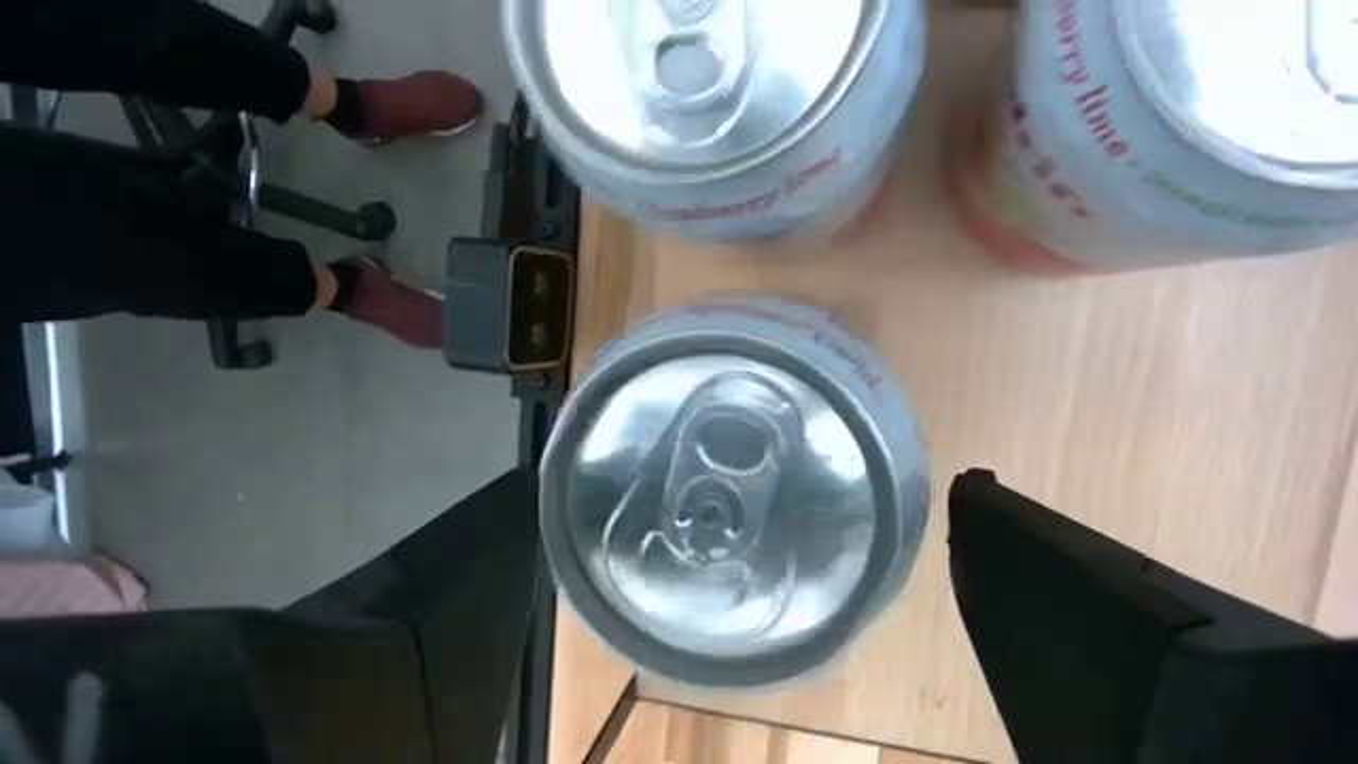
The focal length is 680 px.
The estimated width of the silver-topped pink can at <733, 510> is 2 inches.
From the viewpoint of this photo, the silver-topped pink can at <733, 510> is 4 inches away.
